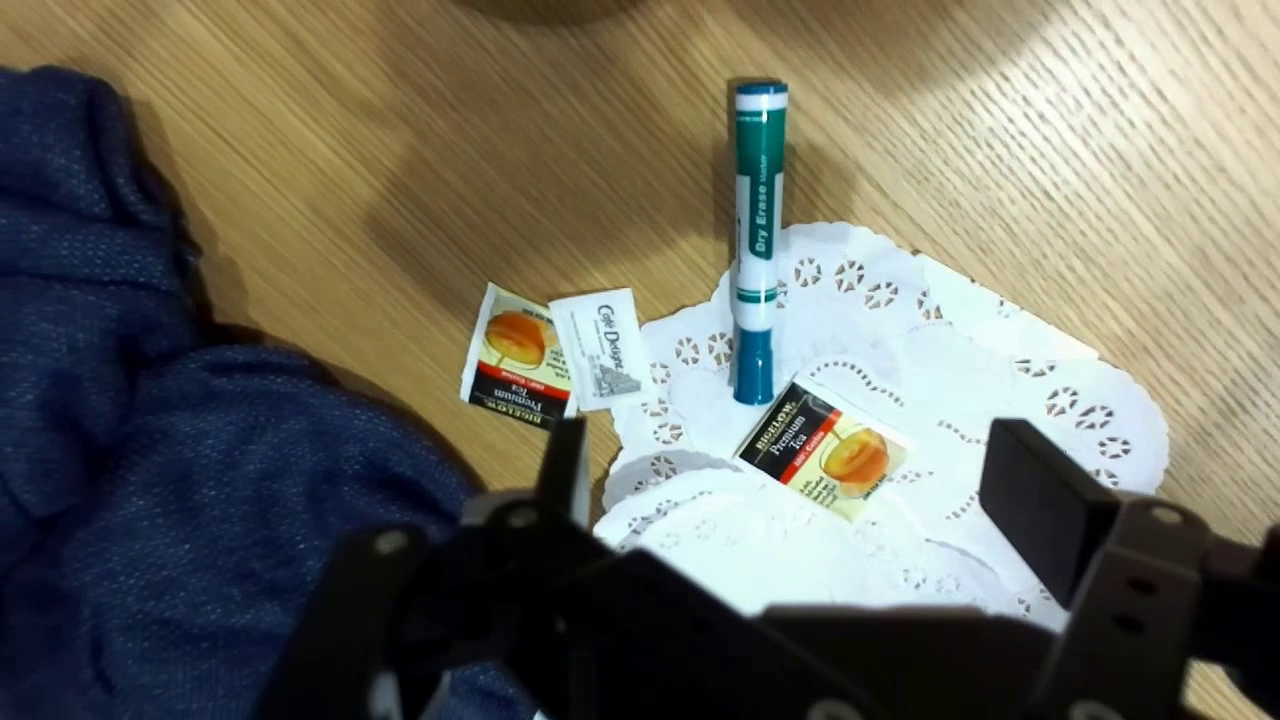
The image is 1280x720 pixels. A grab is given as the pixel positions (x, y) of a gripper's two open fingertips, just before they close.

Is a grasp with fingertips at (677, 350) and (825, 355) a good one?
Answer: No

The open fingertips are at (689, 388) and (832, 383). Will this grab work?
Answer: No

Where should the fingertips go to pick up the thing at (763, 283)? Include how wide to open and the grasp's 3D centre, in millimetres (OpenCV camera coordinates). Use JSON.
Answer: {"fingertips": [[710, 254], [805, 256]], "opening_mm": 39, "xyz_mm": [46, -44, 304]}

